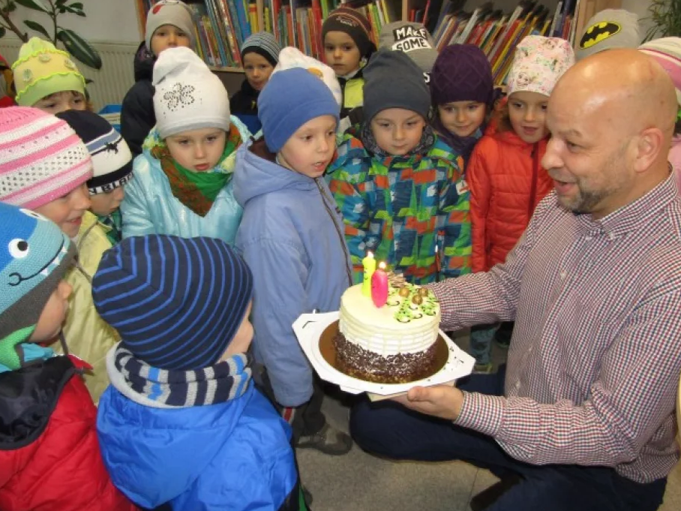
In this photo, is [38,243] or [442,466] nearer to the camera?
[38,243]

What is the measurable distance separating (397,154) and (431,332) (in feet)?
3.30

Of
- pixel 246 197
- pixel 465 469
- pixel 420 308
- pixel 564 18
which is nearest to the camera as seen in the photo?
pixel 420 308

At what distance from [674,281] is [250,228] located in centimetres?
124

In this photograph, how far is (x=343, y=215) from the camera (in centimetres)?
241

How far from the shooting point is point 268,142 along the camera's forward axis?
1988 millimetres

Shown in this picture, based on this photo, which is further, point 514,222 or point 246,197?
point 514,222

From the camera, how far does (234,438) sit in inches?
50.1

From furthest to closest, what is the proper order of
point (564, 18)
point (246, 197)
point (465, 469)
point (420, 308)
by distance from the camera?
point (564, 18) → point (465, 469) → point (246, 197) → point (420, 308)

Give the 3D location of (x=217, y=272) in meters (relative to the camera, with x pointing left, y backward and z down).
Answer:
(0.26, -1.23, 0.04)

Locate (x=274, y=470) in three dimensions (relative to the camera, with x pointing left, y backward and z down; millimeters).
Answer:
(144, -1266, 469)

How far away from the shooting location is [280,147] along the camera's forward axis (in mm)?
1976

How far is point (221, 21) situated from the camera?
4.09 meters

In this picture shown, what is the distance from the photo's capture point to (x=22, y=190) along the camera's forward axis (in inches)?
69.0

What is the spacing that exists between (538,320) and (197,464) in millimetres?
1033

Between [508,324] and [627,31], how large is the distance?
58.4 inches

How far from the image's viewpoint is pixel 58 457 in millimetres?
1264

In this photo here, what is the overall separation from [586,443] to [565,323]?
0.32 metres

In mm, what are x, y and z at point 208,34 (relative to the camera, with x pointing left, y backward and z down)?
(969, -4174, -1622)

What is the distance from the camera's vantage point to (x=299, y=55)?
2.71 meters

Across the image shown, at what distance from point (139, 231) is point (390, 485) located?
1.42 m

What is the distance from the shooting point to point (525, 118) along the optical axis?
247 cm
